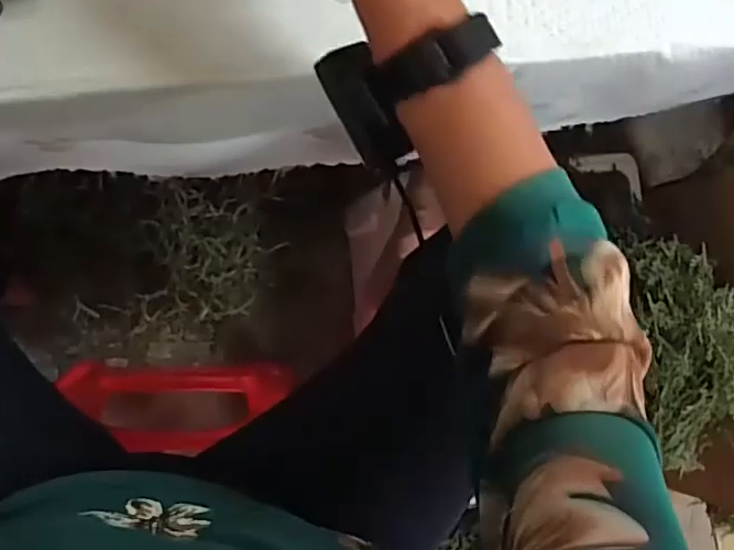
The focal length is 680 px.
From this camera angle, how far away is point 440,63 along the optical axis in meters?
0.316

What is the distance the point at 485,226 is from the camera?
32.7 centimetres

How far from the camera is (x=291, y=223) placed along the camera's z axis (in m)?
1.029

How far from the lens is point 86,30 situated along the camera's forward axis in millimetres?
386

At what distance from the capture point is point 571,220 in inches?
12.73

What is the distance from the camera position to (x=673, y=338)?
2.354 feet

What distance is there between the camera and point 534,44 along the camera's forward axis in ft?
1.508

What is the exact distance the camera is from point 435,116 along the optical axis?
33.4cm
